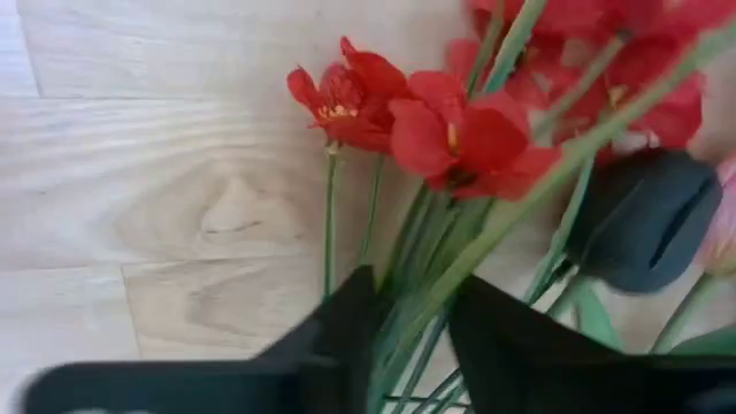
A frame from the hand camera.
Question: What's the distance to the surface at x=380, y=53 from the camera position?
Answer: That's 101 mm.

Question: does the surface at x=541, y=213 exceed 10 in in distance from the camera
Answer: no

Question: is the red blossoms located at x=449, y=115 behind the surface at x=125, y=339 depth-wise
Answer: no

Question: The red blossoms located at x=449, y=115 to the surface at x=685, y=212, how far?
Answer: The distance is about 74 mm.

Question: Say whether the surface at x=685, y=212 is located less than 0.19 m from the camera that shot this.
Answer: yes

